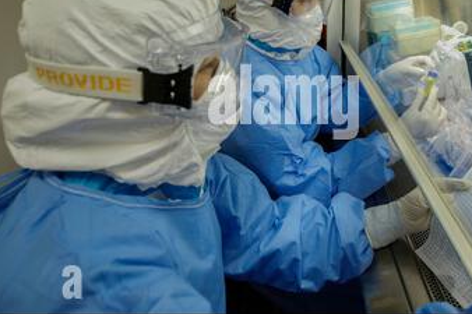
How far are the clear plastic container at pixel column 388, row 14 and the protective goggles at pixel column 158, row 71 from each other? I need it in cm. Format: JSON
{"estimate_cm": 70.6}
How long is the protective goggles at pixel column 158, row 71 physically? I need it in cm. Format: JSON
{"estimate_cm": 27.4}
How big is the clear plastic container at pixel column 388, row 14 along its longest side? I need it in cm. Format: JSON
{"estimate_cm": 12.3}
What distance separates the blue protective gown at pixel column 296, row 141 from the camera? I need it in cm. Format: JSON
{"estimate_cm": 105.4}
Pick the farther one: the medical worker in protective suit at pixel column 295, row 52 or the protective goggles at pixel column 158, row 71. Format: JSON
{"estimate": "medical worker in protective suit"}
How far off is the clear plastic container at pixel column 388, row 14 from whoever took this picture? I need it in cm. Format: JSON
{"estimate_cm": 112.7}
